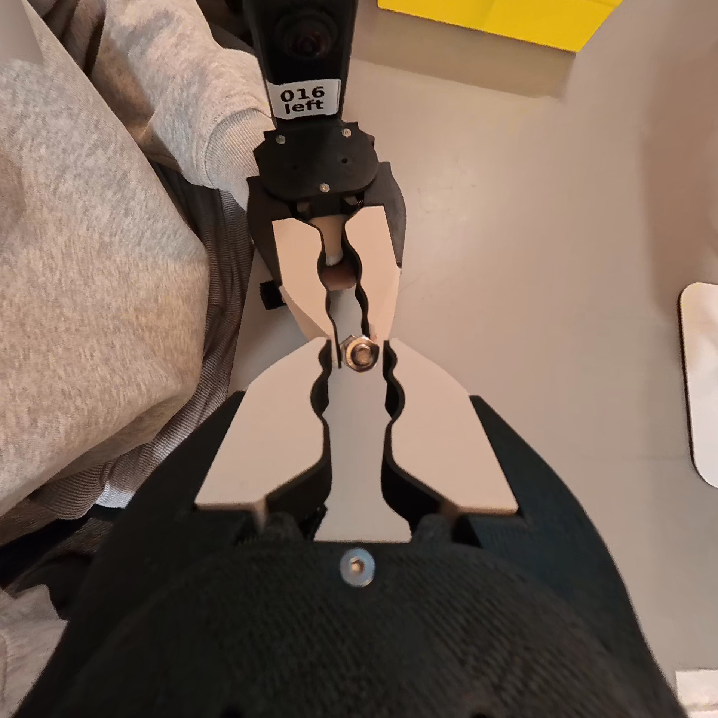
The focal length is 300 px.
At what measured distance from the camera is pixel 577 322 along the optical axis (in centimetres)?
33.5

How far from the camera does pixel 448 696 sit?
3.8cm

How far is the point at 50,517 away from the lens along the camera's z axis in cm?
31.8

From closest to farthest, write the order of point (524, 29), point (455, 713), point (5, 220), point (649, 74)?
point (455, 713) < point (5, 220) < point (524, 29) < point (649, 74)

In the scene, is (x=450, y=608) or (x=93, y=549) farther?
(x=93, y=549)

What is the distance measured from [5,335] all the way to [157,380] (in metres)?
0.080

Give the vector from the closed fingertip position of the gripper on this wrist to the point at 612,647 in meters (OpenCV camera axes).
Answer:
(0.039, 0.051, -0.100)

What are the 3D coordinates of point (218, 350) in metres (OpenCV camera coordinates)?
(-0.156, -0.010, 0.334)

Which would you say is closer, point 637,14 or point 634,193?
point 634,193

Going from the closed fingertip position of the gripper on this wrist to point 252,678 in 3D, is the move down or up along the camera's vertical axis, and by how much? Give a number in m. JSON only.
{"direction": "down", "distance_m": 0.049}

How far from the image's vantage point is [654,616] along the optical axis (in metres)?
0.290

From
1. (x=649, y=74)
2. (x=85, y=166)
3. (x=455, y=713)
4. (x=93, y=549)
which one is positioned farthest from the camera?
(x=93, y=549)

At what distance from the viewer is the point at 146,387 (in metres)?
0.212

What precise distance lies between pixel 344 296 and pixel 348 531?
0.223 meters

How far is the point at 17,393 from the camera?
0.502 ft

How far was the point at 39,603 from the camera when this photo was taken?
0.194 m

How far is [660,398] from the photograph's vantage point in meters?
0.331

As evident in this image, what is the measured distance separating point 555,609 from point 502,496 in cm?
2.2

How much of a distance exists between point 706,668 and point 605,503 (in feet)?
0.563

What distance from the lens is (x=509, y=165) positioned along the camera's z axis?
35.7 cm

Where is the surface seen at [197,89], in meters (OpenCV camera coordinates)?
(-0.120, -0.200, 0.224)

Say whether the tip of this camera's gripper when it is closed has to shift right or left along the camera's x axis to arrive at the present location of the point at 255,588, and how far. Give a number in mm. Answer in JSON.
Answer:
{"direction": "left", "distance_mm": 16}

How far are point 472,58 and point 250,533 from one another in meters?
0.540

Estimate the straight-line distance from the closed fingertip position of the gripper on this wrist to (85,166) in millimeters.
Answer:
199

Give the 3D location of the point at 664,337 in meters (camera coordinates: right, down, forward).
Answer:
(0.349, -0.025, 0.345)

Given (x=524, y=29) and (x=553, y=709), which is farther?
(x=524, y=29)

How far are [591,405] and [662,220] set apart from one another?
25.9cm
